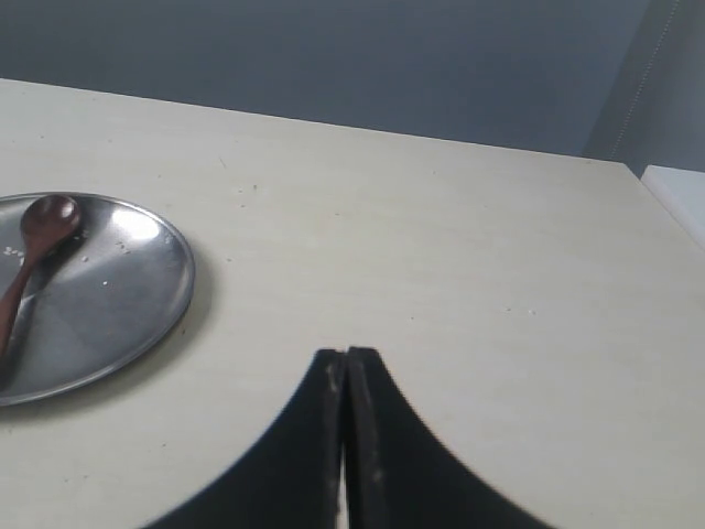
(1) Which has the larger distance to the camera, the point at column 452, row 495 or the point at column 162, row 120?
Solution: point at column 162, row 120
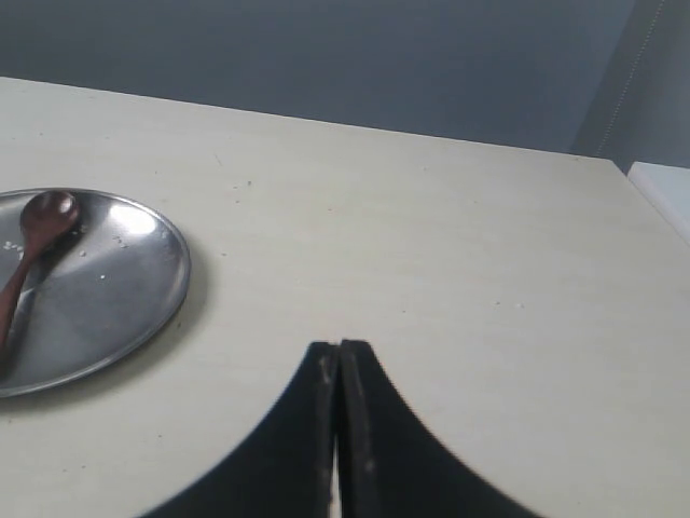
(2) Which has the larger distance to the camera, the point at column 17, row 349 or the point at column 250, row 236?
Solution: point at column 250, row 236
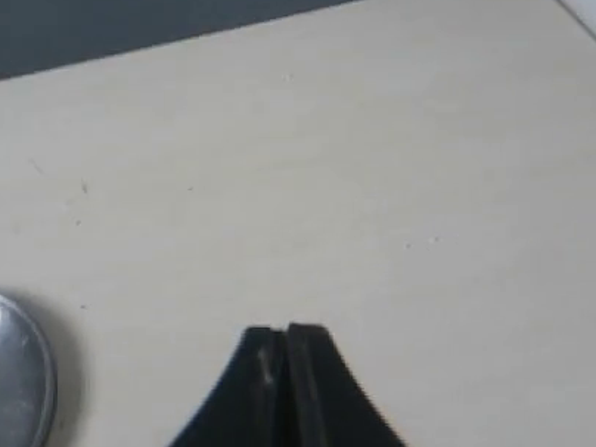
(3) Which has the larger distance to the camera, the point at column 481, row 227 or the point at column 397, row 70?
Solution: point at column 397, row 70
